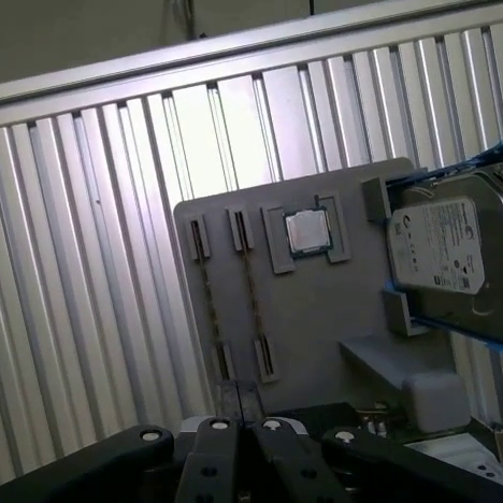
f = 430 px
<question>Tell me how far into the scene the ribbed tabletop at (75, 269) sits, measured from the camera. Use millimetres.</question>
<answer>About 368 mm from the camera.</answer>
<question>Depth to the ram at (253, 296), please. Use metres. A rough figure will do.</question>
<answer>Roughly 0.36 m from the viewpoint.</answer>
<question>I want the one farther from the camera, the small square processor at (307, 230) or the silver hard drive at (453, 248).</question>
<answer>Looks like the small square processor.</answer>
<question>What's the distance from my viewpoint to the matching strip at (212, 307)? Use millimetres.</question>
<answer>360 mm, roughly.</answer>
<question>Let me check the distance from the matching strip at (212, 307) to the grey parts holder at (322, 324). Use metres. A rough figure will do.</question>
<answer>Somewhere around 0.10 m.</answer>
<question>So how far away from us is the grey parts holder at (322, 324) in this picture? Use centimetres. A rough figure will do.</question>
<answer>It's roughly 36 cm from the lens.</answer>
